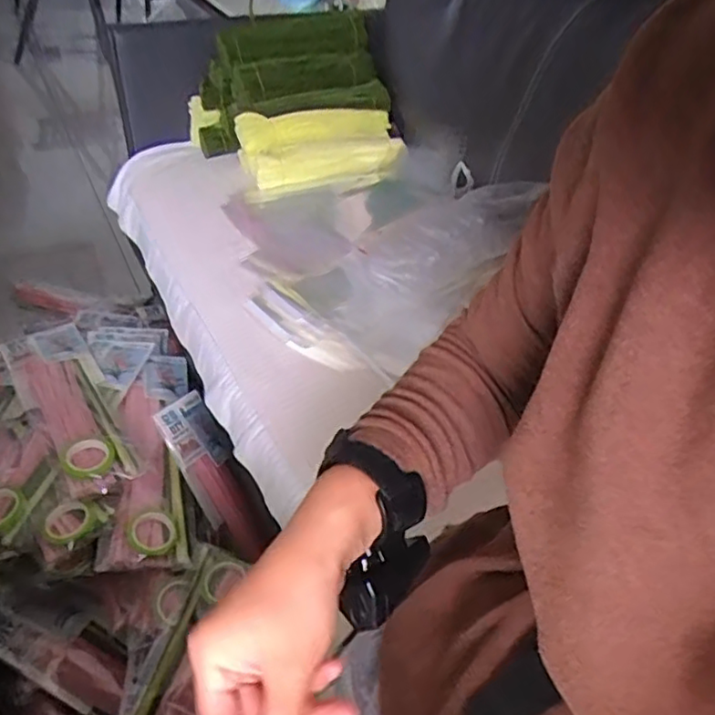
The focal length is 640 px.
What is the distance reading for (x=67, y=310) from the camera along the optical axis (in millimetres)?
1529

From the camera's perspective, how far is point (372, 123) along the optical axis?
1.318 metres

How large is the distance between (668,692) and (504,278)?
23.5 cm

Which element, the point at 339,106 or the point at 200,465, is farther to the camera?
the point at 339,106

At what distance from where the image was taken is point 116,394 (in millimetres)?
930

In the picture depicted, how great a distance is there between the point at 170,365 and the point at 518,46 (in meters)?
0.833

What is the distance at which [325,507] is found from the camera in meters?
0.340

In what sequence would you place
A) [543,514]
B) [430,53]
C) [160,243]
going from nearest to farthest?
[543,514], [160,243], [430,53]

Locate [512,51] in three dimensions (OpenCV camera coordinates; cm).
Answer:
(28.3, -56.1, 117.5)

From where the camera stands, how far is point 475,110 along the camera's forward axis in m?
1.204

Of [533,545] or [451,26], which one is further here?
[451,26]

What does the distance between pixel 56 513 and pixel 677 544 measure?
0.721m

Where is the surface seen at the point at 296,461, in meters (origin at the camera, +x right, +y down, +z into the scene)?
(-0.071, 0.121, 0.747)

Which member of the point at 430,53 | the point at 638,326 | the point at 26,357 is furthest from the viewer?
the point at 430,53

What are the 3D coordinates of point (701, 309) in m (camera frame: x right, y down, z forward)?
(0.133, -0.019, 0.248)

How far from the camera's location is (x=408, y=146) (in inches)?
50.67

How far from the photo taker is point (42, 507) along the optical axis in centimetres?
77.0

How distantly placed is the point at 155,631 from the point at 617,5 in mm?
1184

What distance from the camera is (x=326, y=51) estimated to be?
1350 millimetres

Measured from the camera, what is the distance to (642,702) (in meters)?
0.257

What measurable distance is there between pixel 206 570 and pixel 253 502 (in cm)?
12.3

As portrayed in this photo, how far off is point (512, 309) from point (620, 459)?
0.532ft

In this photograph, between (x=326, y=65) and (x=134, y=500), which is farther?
(x=326, y=65)
